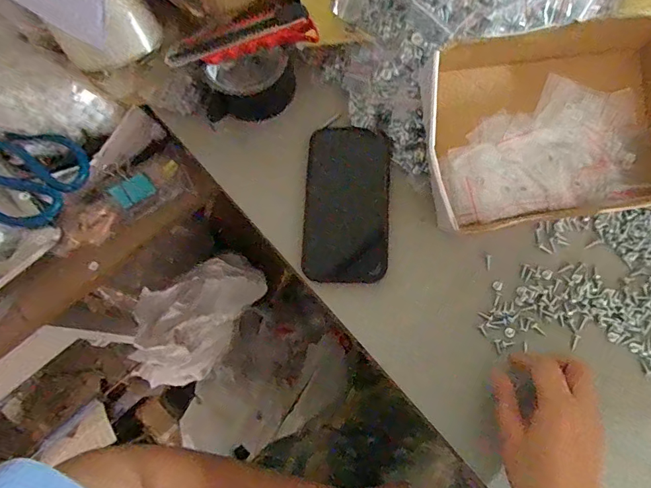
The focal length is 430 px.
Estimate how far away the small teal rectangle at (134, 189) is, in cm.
49.2
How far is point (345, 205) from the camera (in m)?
0.422
